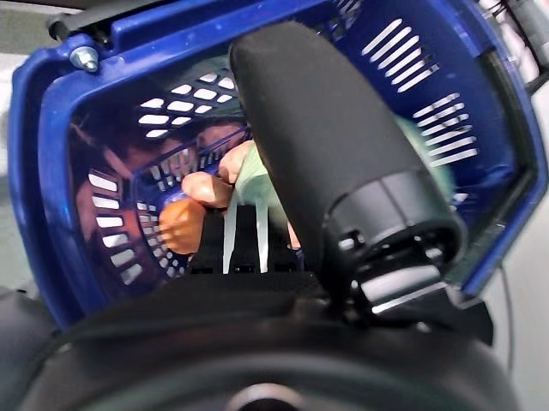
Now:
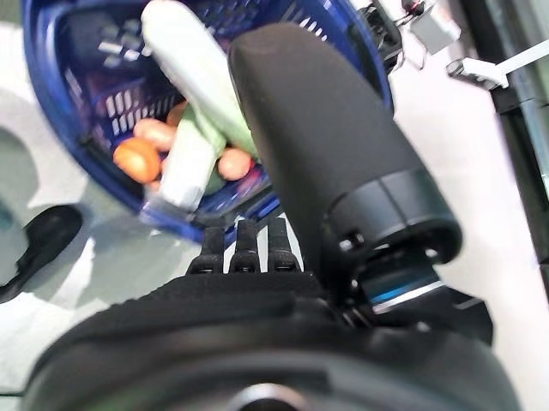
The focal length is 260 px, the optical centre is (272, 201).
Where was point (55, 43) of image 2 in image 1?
[70, 151]
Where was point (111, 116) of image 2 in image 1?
[156, 178]
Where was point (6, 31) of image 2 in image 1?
hidden
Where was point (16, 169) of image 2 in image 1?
hidden
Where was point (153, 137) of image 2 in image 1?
[204, 195]
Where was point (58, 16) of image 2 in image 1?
[73, 109]
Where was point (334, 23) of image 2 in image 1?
[459, 47]
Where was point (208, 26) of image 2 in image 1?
hidden
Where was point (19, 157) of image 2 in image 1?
hidden
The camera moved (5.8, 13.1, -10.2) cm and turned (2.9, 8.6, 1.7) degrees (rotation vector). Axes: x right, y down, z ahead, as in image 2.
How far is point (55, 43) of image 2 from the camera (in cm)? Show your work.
In image 1: (70, 151)
Lens distortion: small
With the camera's turn undone = (70, 151) rotated by (-2.9, -8.6, -1.7) degrees = (-1, 166)
Disparity in y = 166 − 43 = 123 px
Pixels from centre = 166 − 201 = -35 px
Depth = (focal length × move down − pixels from centre × move ahead) ÷ disparity = (260 × 13.1 − (-35) × (-10.2)) ÷ 123 = (3406 − 357) ÷ 123 = 3049 ÷ 123 = 24.8 cm
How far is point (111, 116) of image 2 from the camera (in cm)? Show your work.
In image 1: (156, 178)
Lens distortion: small
With the camera's turn undone = (156, 178) rotated by (-2.9, -8.6, -1.7) degrees = (105, 194)
Disparity in y = 194 − 116 = 78 px
Pixels from centre = 194 − 201 = -7 px
Depth = (focal length × move down − pixels from centre × move ahead) ÷ disparity = (260 × 13.1 − (-7) × (-10.2)) ÷ 78 = (3406 − 71.4) ÷ 78 = 3334.6 ÷ 78 = 42.8 cm
